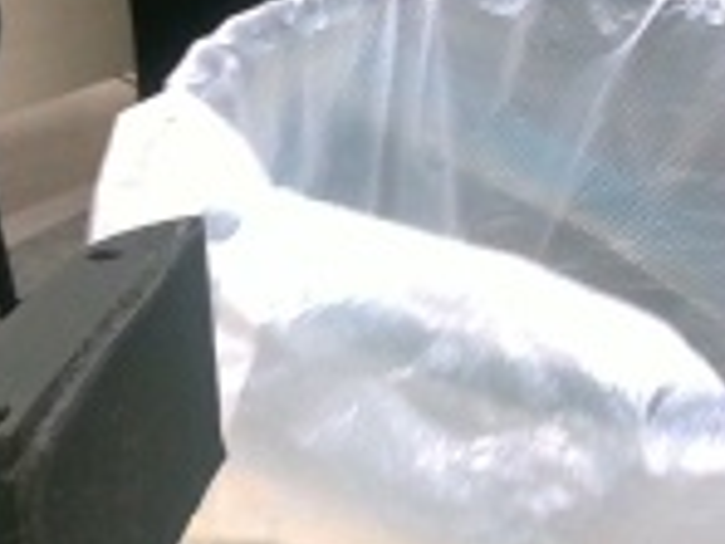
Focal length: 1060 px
Estimate, in the real 3D scene, the distance from pixel (345, 536) to the bag at (590, 384).
a. 22 millimetres
b. 53 millimetres
c. 34 millimetres
d. 14 millimetres
-> b.
ok so the bag at (590, 384) and pixel (26, 262), which one is further away from the camera in this shot
a. pixel (26, 262)
b. the bag at (590, 384)
-> a.
Q: distance between pixel (507, 232) and pixel (619, 41)?
a. 374 millimetres
b. 42 millimetres
c. 87 millimetres
d. 180 millimetres
-> c.
Pick the farther one: pixel (507, 232) or pixel (345, 512).
a. pixel (507, 232)
b. pixel (345, 512)
-> a.
